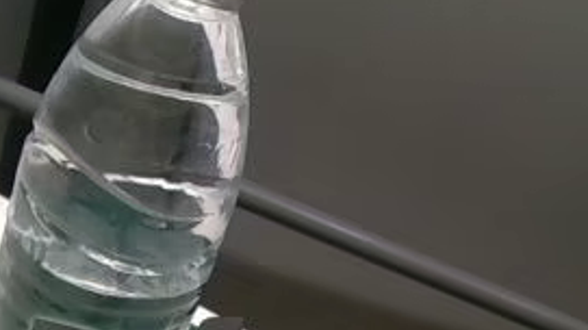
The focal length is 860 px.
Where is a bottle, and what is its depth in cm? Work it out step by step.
Pixel: (111, 298)
Edge pixels: (8, 197), (214, 266)
Apparent size = sqrt((214 - 8)^2 + (266 - 197)^2) = 217 px
Actual size: about 5.9 cm
Distance from the camera = focal length * actual size / apparent size = 860 * 5.9 / 217 = 23.4 cm
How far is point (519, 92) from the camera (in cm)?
82.8
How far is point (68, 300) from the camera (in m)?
0.229
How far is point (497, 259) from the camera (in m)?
0.895
